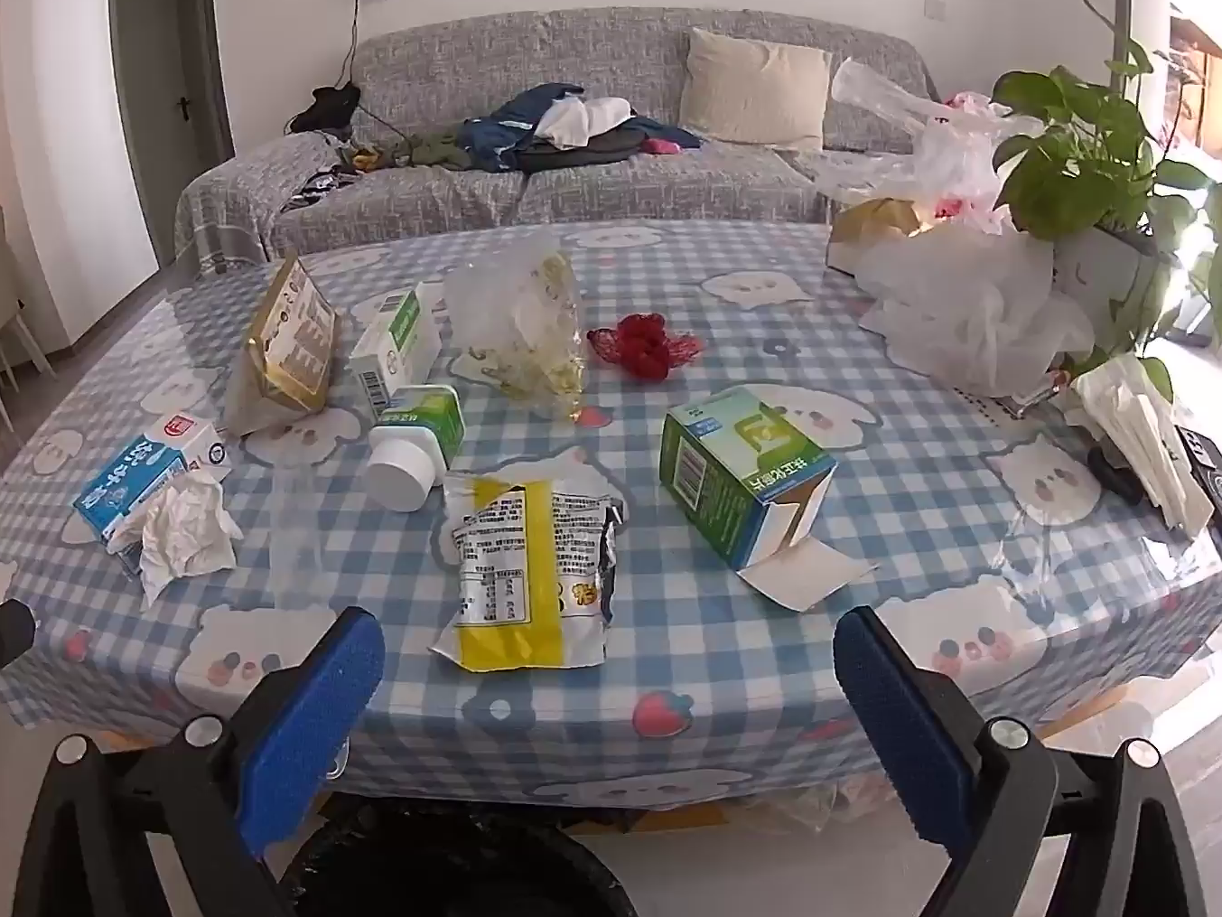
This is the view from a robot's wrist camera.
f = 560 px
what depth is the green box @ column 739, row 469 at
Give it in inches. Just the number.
9.5

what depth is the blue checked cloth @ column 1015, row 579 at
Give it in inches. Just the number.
9.4

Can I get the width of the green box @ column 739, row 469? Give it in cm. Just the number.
8.5

